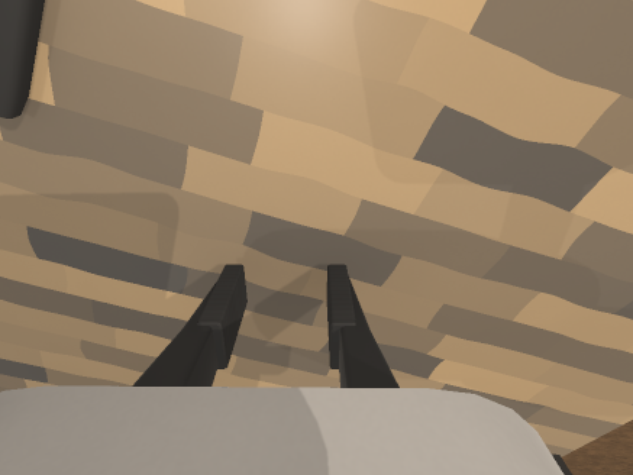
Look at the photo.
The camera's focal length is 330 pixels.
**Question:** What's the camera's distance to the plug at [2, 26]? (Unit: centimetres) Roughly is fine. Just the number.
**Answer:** 7

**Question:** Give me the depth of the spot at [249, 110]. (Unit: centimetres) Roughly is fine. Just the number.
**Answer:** 8

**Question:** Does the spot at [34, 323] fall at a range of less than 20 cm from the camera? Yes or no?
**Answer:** yes

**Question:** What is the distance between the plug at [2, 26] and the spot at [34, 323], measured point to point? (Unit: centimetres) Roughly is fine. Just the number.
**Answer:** 12

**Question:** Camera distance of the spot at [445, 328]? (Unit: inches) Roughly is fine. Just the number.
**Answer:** 5

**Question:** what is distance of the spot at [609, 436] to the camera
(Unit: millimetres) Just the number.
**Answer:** 1798

